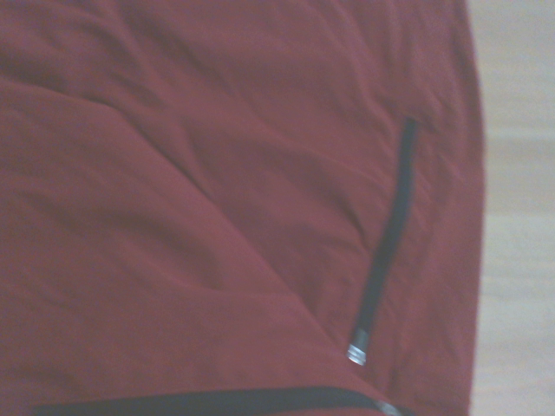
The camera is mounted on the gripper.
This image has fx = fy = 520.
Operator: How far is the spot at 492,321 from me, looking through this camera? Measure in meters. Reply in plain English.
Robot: The z-distance from the camera to the spot at 492,321 is 0.39 meters.
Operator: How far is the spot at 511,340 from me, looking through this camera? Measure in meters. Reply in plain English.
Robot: The z-distance from the camera to the spot at 511,340 is 0.39 meters.
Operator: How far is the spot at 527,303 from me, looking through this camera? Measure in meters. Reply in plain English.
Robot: The z-distance from the camera to the spot at 527,303 is 0.41 meters.
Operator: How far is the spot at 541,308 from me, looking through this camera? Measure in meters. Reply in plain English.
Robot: The z-distance from the camera to the spot at 541,308 is 0.41 meters.
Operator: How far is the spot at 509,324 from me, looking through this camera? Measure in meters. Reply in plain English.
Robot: The z-distance from the camera to the spot at 509,324 is 0.40 meters.
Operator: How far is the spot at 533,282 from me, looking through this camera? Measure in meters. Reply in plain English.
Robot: The z-distance from the camera to the spot at 533,282 is 0.41 meters.
